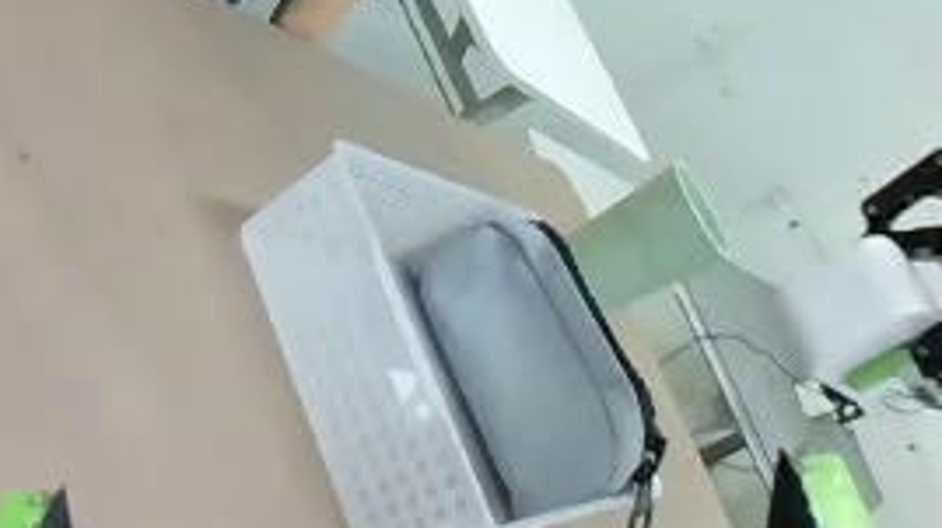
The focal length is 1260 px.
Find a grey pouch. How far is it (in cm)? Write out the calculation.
Pixel: (548, 386)
Opposite edges: (479, 227), (599, 499)
Size in the image = √((599 − 479)² + (499 − 227)²) = 297 px
Real size ≈ 18.8 cm
Depth = focal length × real size ÷ size in the image = 1260 × 18.8 ÷ 297 = 79.8 cm
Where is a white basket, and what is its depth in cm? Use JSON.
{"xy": [330, 246], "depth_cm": 63.1}
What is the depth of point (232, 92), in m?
0.745
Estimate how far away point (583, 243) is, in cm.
99.7
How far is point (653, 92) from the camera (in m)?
3.934
